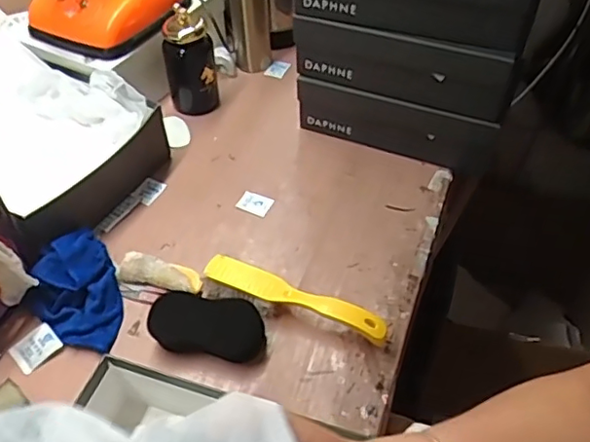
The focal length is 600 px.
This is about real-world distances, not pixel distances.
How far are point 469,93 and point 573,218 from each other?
0.62 meters

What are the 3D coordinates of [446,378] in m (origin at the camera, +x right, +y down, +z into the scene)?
(0.259, 0.269, 1.025)

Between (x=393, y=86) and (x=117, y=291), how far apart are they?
1.492 ft

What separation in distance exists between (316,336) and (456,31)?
41.5 cm

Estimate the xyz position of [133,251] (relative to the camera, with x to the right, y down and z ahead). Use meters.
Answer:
(-0.205, 0.039, 0.761)

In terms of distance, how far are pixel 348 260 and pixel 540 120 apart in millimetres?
546

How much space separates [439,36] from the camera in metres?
0.76

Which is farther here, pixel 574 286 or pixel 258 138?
pixel 574 286

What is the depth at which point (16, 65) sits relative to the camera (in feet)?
2.92

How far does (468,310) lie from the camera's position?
1.45 m

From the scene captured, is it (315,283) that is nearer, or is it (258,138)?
(315,283)

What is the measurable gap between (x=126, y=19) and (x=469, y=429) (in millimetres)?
785

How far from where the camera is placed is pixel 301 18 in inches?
32.19

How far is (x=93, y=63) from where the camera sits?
2.859ft

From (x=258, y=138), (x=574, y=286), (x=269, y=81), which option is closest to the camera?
(x=258, y=138)

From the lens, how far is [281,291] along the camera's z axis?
2.297ft

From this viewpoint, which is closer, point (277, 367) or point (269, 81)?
point (277, 367)

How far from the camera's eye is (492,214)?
1268 millimetres

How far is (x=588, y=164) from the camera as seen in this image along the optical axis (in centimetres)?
114.8

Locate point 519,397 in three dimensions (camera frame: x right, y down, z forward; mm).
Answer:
(156, 123, 416)

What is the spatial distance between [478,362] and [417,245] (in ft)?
1.15

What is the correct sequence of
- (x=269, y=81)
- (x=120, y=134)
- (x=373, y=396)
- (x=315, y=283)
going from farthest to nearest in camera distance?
(x=269, y=81), (x=120, y=134), (x=315, y=283), (x=373, y=396)

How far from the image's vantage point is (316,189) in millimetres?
862
